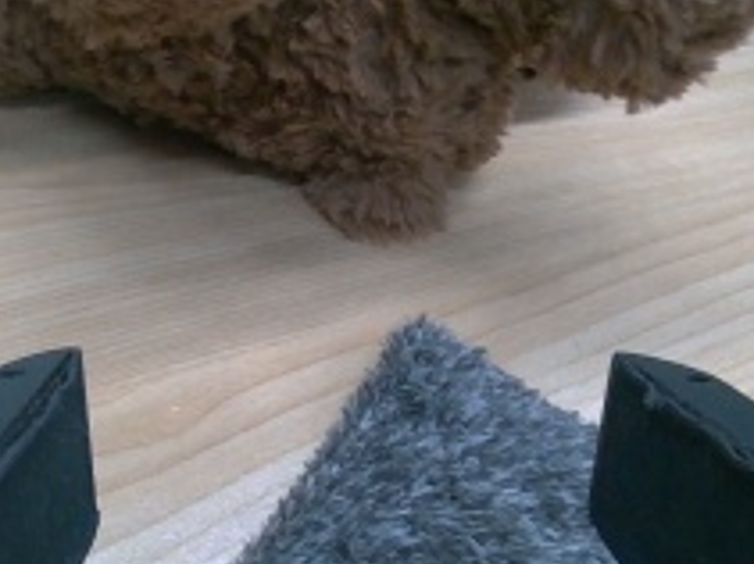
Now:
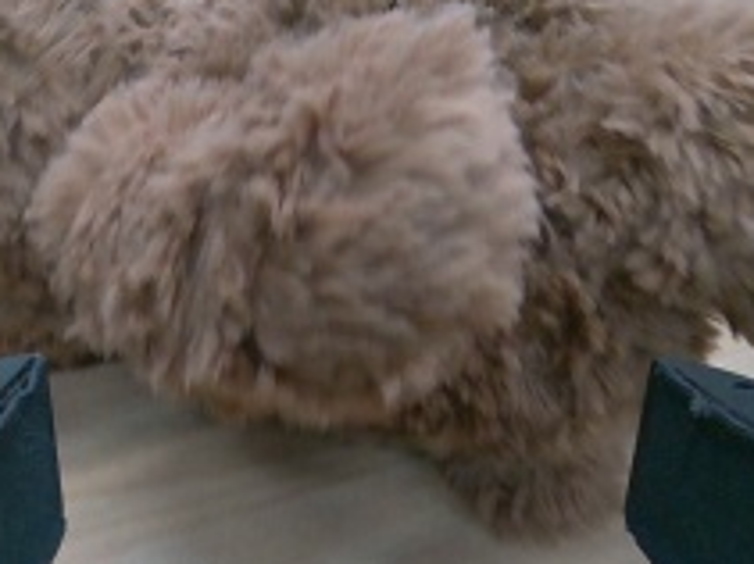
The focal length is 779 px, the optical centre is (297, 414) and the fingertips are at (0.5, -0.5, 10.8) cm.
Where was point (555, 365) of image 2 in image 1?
[383, 53]
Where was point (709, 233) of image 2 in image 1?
out of view
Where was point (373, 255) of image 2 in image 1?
out of view
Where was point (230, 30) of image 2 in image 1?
out of view
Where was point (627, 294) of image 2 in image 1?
[435, 1]
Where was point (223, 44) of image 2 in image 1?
out of view
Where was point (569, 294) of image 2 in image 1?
out of view
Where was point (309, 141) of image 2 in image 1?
out of view
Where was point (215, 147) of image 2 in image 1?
out of view
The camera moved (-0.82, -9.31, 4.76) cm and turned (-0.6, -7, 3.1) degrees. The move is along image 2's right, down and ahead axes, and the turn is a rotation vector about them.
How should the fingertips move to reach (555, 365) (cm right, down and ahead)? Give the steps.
In image 1: (383, 53)
Lens distortion: small
With the camera's turn undone = (383, 53) rotated by (0.6, 7, -3.1) degrees = (461, 29)
Disparity in y = 29 − 365 = -336 px
Pixels from centre = 29 − 414 = -385 px
Depth = (focal length × move down − pixels from centre × move ahead) ÷ disparity = (779 × (-9.31) − (-385) × 4.76) ÷ (-336) = (-7252.49 − (-1832.6)) ÷ (-336) = -5419.89 ÷ (-336) = 16.1 cm
Right of the camera = (x − centre x) × depth ÷ focal length = (555 − 297) × 16.1 ÷ 779 = 5.3 cm
Down from the camera = (y − centre y) × depth ÷ focal length = (365 − 414) × 16.1 ÷ 779 = -1.0 cm
From the fingertips = (right, down, depth) − fingertips = (5.3, -1.0, 16.1) − (0.5, -0.5, 10.8) = (4.8, -0.5, 5.3) cm
If I closed now, would that point be between the fingertips? no
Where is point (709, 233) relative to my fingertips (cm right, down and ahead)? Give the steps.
In image 1: out of view, so can't triangulate
Estimated depth ≈ 13.9 cm
Right of the camera = (x − centre x) × depth ÷ focal length = (709 − 297) × 13.9 ÷ 779 = 7.4 cm
Down from the camera = (y − centre y) × depth ÷ focal length = (233 − 414) × 13.9 ÷ 779 = -3.2 cm
From the fingertips = (right, down, depth) − fingertips = (7.4, -3.2, 13.9) − (0.5, -0.5, 10.8) = (6.9, -2.7, 3.1) cm
If I closed now, would that point be between the fingertips? no
